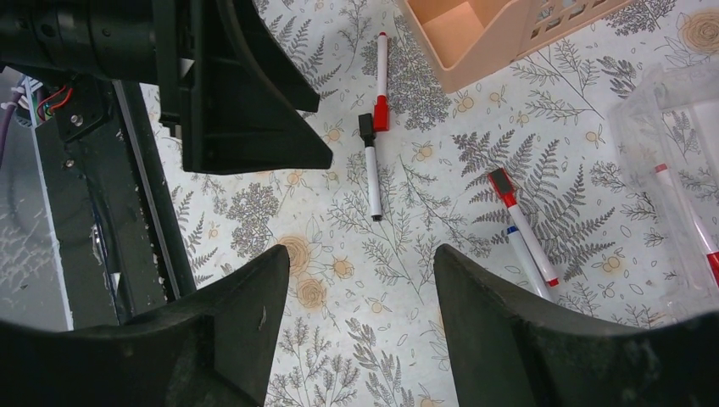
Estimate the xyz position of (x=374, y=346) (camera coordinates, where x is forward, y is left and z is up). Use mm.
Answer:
(322, -10, -122)

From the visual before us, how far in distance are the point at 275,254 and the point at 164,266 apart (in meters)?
0.322

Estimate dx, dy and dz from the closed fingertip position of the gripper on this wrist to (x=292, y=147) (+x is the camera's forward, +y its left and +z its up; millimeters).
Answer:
(70, 42, 54)

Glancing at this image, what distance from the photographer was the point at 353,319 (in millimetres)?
331

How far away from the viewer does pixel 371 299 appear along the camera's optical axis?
33.0 cm

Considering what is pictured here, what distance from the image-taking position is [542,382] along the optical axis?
0.197ft

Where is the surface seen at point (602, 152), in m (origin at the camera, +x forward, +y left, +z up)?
(0.306, -0.202, 0.047)

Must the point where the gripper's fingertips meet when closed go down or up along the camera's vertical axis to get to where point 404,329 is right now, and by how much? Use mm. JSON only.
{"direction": "down", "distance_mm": 88}

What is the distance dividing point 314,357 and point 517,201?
0.749 feet

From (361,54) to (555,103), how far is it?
0.635ft

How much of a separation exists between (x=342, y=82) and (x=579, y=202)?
249 mm

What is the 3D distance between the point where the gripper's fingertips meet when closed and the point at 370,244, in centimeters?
19.1

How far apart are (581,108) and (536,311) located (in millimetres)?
302

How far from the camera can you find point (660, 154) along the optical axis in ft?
0.962

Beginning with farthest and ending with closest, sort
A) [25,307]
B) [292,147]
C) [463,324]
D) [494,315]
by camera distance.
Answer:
[25,307], [292,147], [463,324], [494,315]

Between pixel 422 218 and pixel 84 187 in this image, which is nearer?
pixel 422 218

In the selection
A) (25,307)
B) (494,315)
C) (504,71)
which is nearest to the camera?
(494,315)

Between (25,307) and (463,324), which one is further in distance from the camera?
(25,307)

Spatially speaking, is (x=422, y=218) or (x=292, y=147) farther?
(x=422, y=218)

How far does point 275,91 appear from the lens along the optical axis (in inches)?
7.74

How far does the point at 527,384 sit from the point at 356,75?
0.357 metres

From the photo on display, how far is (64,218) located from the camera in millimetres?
434

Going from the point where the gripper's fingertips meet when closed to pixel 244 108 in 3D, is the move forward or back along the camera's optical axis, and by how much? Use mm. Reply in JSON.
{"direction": "forward", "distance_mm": 49}

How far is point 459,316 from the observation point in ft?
0.359

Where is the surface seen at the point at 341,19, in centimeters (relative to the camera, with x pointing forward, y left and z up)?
(39.5, 2.4, 20.3)

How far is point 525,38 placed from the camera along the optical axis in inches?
12.23

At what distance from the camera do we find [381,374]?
1.038ft
